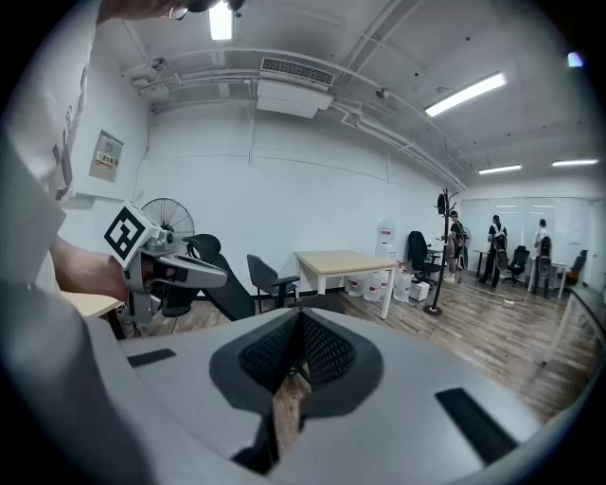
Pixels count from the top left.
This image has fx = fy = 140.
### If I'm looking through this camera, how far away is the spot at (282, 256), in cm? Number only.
210.2

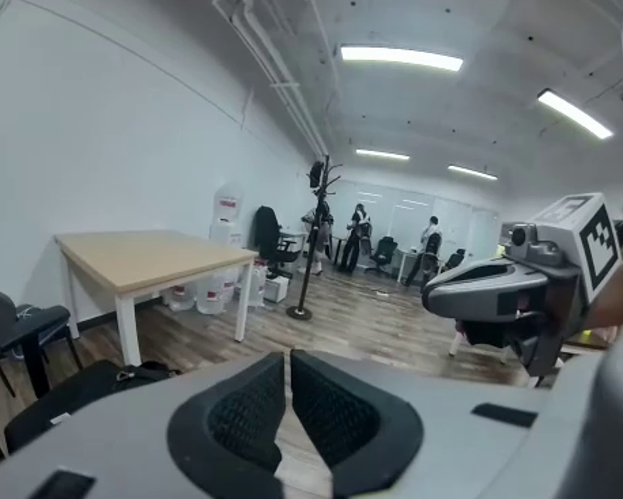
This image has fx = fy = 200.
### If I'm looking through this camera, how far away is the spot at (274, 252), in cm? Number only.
315.9

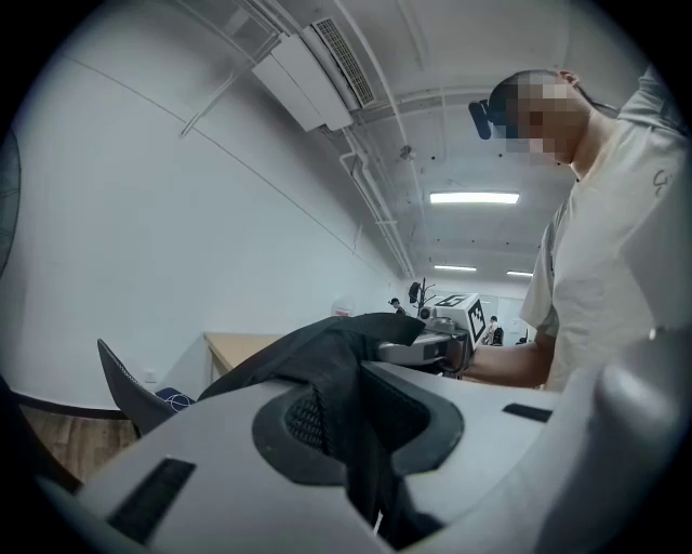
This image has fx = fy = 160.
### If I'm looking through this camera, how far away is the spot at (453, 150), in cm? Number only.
184.1

